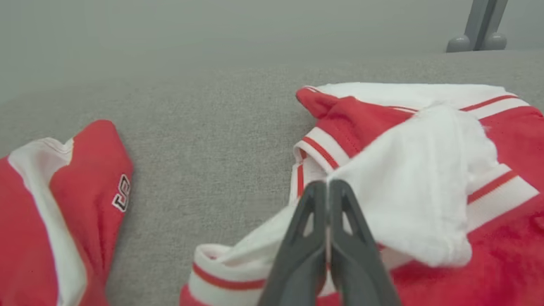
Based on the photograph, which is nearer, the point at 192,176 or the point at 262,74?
the point at 192,176

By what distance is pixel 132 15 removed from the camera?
1.979 feet

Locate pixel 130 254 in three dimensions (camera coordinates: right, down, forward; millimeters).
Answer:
(-73, 54, 195)

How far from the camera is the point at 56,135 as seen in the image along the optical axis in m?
0.300

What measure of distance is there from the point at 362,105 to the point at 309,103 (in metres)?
0.033

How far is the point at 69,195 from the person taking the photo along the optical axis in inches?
7.94

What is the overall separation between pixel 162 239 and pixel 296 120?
0.121 m

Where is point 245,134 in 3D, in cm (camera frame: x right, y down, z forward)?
(-1.8, -1.3, 25.7)

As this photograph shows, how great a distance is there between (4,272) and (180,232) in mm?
73

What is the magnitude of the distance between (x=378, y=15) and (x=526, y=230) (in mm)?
500

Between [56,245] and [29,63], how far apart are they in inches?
25.60

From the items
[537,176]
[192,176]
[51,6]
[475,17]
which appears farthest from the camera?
[51,6]

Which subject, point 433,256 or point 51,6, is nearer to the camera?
point 433,256

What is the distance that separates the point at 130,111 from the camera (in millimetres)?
308

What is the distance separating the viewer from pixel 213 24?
600 millimetres

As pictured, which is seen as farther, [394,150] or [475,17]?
[475,17]

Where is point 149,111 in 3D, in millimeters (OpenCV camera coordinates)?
(-97, -33, 303)

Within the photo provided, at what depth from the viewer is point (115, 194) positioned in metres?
0.208

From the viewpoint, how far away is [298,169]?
0.213 m

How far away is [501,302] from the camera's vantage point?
12.5 cm

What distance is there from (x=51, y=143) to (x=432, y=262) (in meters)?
0.254

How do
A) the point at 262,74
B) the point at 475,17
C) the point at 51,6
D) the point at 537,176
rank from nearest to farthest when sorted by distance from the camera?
the point at 537,176 < the point at 262,74 < the point at 475,17 < the point at 51,6

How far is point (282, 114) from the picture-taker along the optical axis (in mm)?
269
